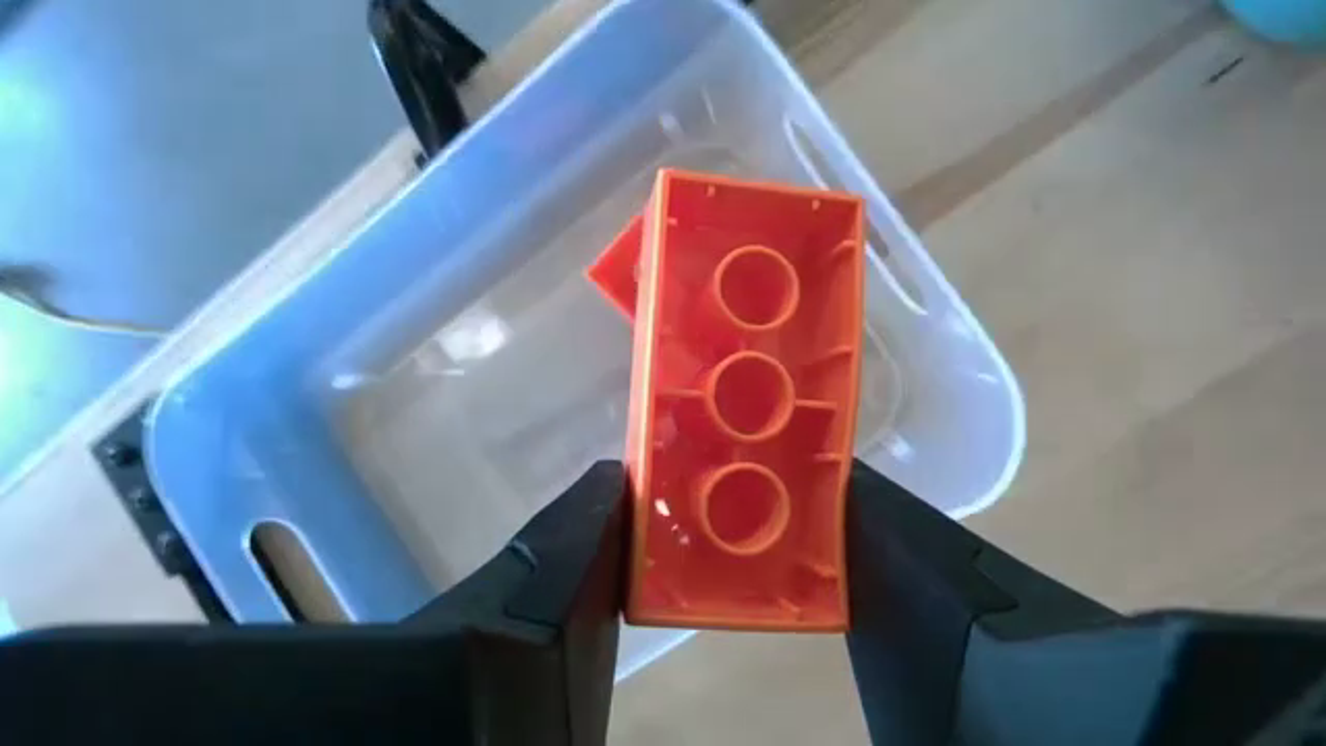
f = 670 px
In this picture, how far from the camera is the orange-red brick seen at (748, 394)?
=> I'd say 9.6 cm.
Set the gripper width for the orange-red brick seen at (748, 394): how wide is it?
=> The orange-red brick seen at (748, 394): about 3.1 cm.
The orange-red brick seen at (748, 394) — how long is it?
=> 6.2 cm, roughly.
